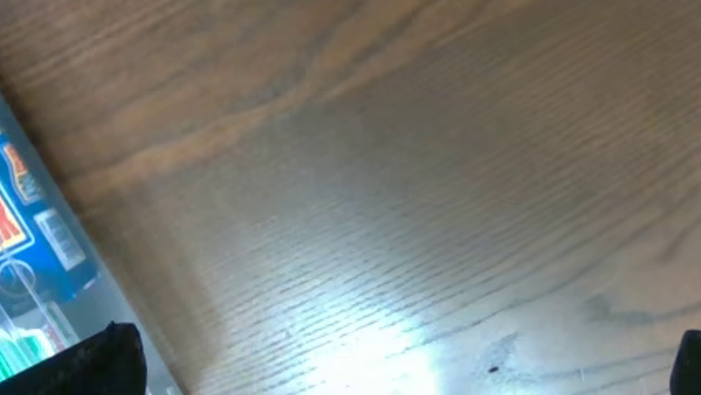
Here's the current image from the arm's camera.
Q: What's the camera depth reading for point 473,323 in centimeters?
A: 33.6
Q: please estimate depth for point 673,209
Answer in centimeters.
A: 30.9
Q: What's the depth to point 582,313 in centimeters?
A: 32.9
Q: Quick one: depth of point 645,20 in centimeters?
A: 28.4
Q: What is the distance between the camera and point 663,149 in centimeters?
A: 30.0
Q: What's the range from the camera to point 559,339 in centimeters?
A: 33.5
